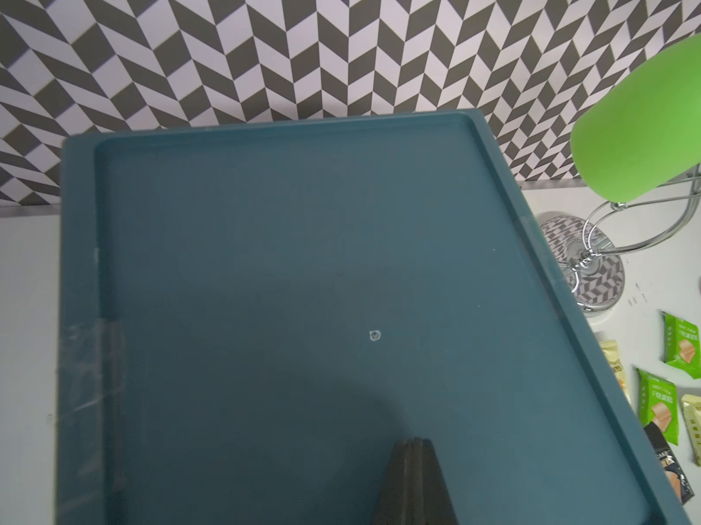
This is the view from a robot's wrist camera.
What's the distance between the spot at (x=52, y=41) and the spot at (x=434, y=85)? Use inches. Roughly is fine. Return JSON. Answer: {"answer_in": 12}
What's the distance between the spot at (x=185, y=269) and the spot at (x=656, y=387)? Use inches. Roughly is fine. Return JSON. Answer: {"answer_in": 20}
What's the distance between the spot at (x=285, y=101) and the spot at (x=177, y=301)? Use inches. Roughly is fine. Return JSON. Answer: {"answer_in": 10}
Ranking the spot at (x=434, y=85) and the spot at (x=185, y=269) by distance from the camera, which comes out farther? Return JSON. Answer: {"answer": "spot at (x=434, y=85)"}
Compared to the spot at (x=292, y=260), how much farther from the lens is the spot at (x=656, y=387)? Use inches. Roughly is fine. Return JSON. Answer: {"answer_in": 8}
Say whether the spot at (x=52, y=41) sits closer to the lens than the spot at (x=177, y=301) does. Return JSON. Answer: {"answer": false}
